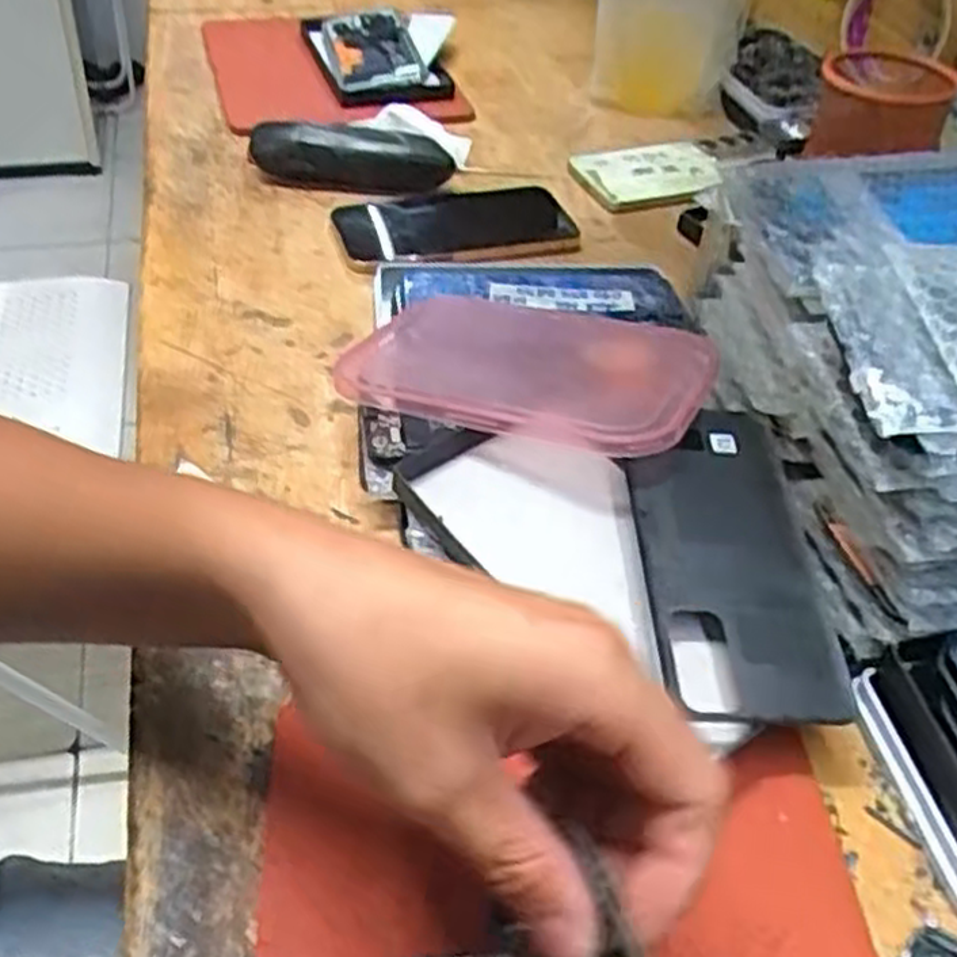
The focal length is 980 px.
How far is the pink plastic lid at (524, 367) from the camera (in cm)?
48.4
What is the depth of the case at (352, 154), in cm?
69.3
